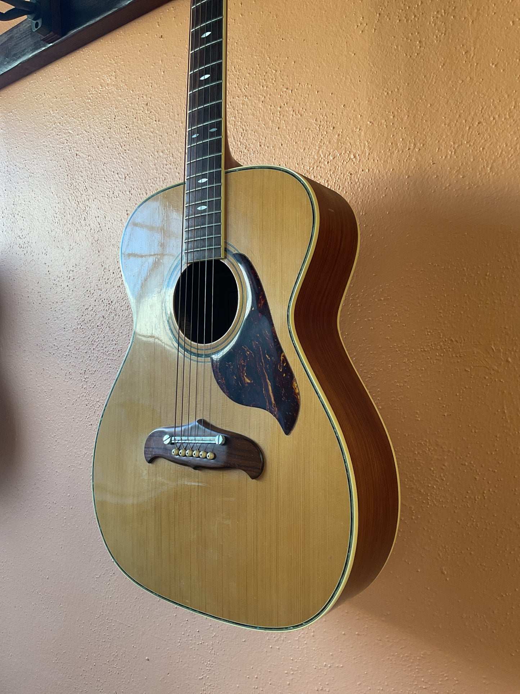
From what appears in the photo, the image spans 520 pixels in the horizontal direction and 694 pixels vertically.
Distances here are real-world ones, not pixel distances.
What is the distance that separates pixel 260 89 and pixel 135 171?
14.8 inches

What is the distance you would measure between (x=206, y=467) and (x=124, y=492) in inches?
7.4

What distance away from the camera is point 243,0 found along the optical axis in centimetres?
111

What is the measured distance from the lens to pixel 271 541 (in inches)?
27.0

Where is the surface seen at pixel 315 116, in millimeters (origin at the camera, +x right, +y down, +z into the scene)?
(104, -436, 998)

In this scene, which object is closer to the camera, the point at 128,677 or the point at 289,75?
the point at 289,75

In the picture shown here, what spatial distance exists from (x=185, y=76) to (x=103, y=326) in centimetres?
62

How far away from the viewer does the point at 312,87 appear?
3.30 feet

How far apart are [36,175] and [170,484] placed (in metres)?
1.09

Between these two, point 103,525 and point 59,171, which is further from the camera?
point 59,171

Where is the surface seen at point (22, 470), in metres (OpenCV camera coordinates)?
(-0.65, 0.34, 1.45)

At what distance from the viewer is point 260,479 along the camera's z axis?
0.70 meters

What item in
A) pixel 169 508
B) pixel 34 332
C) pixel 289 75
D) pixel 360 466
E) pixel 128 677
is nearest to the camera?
pixel 360 466

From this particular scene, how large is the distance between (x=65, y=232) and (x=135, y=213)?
577 mm

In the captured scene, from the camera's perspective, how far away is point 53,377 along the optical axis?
1410 mm

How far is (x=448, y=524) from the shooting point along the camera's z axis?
2.72ft

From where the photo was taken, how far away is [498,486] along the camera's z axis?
2.60 feet

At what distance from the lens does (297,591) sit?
2.18ft

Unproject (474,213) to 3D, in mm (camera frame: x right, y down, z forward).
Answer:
(334, -208, 818)

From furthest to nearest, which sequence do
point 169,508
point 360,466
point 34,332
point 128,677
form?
point 34,332
point 128,677
point 169,508
point 360,466

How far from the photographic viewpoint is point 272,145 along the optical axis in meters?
1.05

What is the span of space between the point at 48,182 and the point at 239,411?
1.05 meters

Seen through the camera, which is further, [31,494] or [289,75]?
[31,494]
